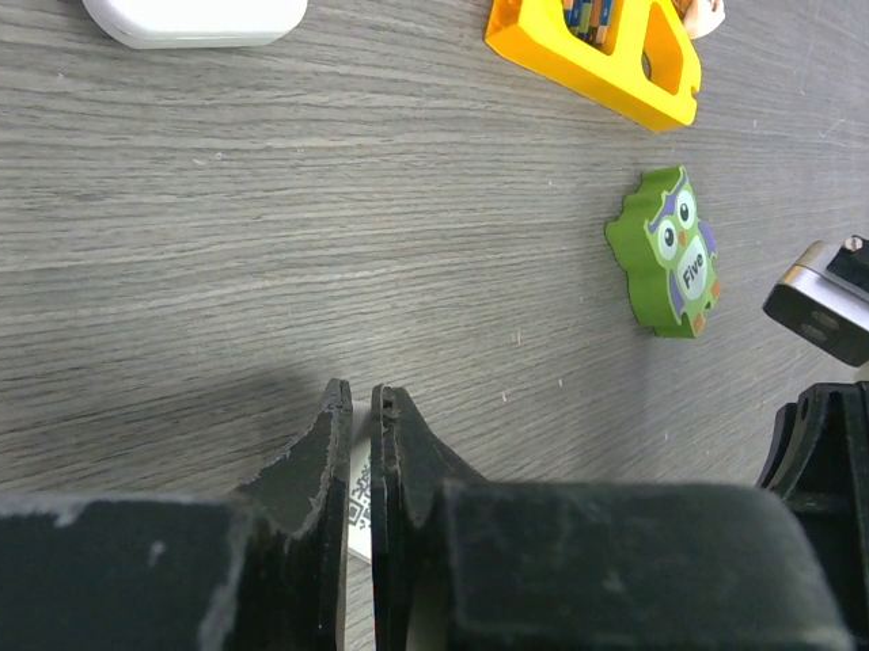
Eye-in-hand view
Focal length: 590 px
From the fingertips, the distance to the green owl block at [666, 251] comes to 16.7 cm.
